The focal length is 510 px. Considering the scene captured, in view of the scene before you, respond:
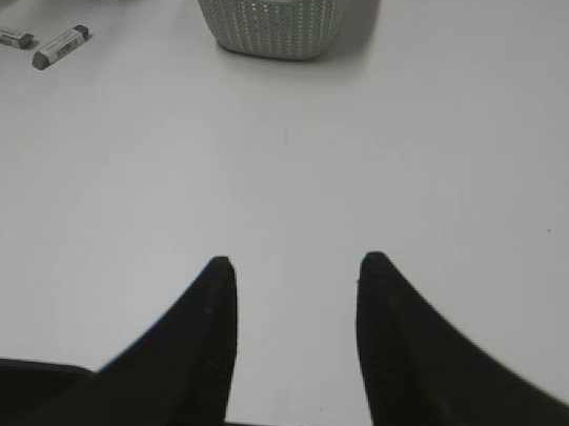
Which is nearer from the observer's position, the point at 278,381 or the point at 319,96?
the point at 278,381

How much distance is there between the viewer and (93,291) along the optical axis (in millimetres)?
372

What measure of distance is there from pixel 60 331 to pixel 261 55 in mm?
302

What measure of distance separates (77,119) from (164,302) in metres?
0.20

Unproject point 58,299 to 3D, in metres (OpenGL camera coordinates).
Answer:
(-0.156, -0.059, -0.370)

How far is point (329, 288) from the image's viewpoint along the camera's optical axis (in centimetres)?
36.6

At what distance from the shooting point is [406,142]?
1.445ft

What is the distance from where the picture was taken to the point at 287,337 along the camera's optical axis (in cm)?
34.8

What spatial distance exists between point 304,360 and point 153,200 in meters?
0.17

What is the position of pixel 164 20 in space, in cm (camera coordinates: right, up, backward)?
(-12.7, 20.5, -54.7)

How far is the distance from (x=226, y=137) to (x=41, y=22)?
0.27 metres

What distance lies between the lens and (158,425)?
0.06 m

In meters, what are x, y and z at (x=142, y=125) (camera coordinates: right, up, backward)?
(-0.126, 0.078, -0.461)

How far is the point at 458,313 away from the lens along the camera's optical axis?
0.35 m

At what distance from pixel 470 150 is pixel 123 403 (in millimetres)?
413

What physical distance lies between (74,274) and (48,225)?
0.05 meters

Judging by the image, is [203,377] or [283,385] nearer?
[203,377]

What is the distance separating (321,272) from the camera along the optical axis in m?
0.37

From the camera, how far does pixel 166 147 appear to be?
1.460 ft

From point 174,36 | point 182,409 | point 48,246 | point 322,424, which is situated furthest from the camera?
point 174,36

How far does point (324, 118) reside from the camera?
460mm

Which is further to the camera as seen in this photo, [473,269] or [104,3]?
[104,3]

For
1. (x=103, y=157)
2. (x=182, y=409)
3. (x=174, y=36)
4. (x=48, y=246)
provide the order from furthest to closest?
1. (x=174, y=36)
2. (x=103, y=157)
3. (x=48, y=246)
4. (x=182, y=409)
